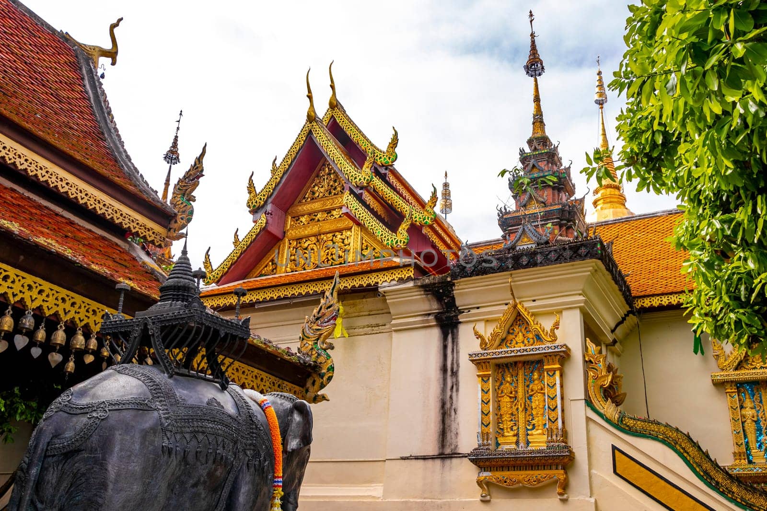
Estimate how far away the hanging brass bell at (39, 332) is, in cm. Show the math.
Opposite edges: (43, 318), (39, 344)
Actual span ≈ 16.9 cm
Span in the image = √((43 - 39)² + (344 - 318)²) = 26 px
Focal length ≈ 710 px
Depth = focal length × actual span / span in the image = 710 × 16.9 / 26 = 461.5 cm
